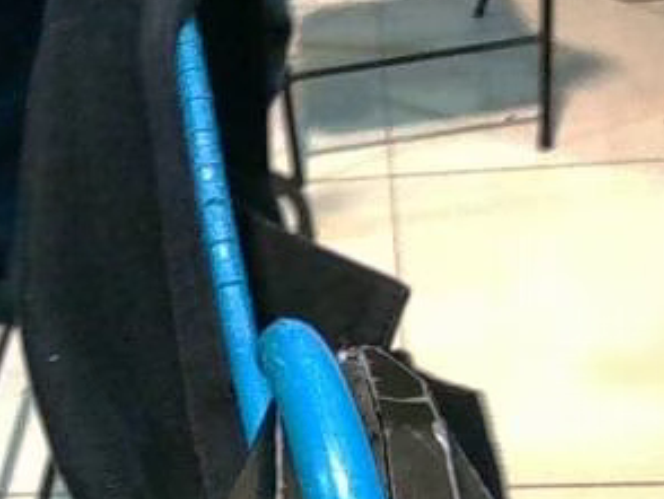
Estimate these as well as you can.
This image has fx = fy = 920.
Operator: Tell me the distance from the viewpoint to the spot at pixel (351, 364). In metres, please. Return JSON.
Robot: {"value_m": 0.096}
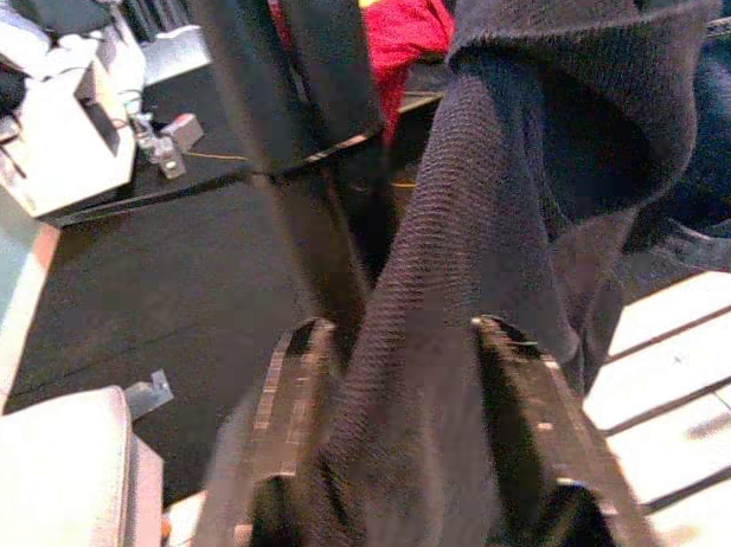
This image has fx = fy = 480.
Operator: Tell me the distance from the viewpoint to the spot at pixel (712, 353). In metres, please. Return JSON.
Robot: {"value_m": 0.889}
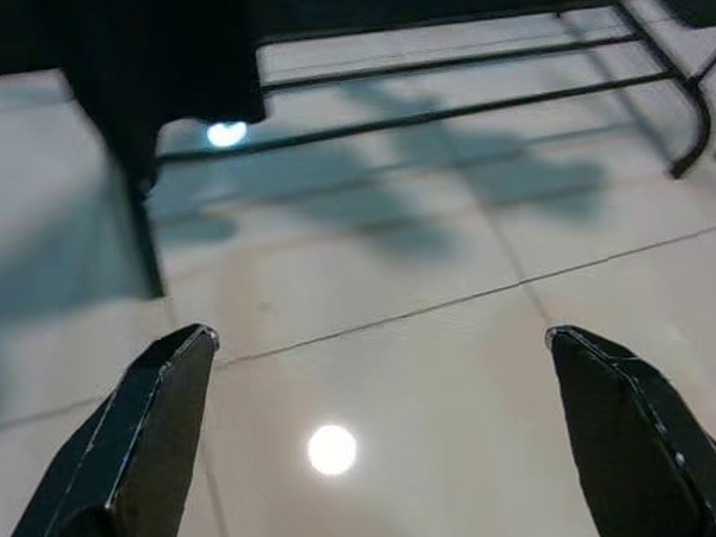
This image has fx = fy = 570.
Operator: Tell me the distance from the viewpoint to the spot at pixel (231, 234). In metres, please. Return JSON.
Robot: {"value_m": 0.911}
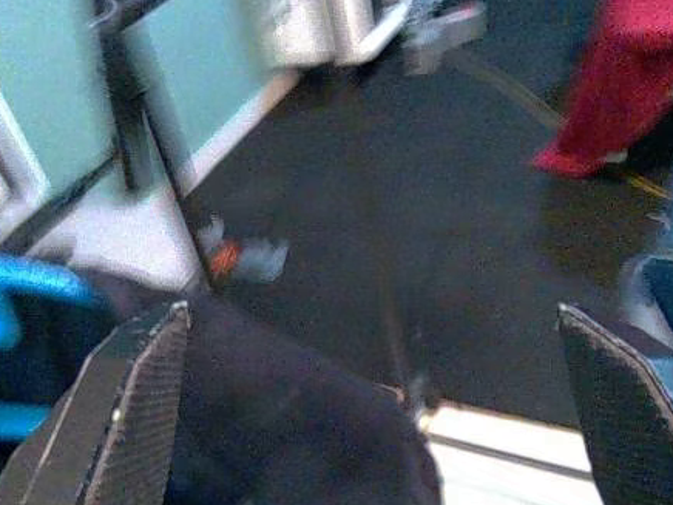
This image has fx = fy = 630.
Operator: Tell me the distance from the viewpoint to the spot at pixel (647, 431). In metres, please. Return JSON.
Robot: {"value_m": 0.082}
